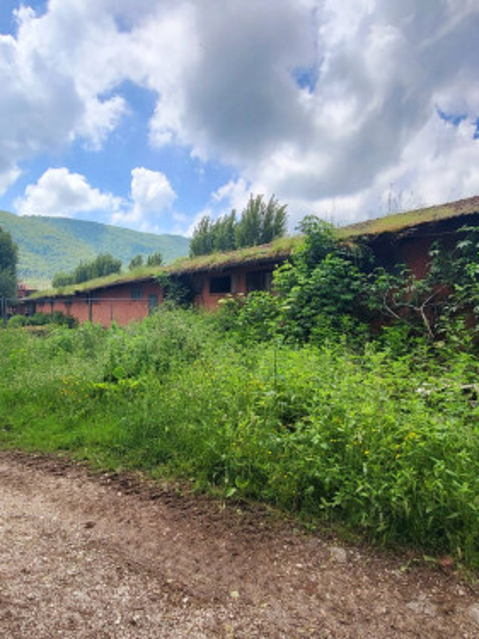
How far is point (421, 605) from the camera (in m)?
1.954
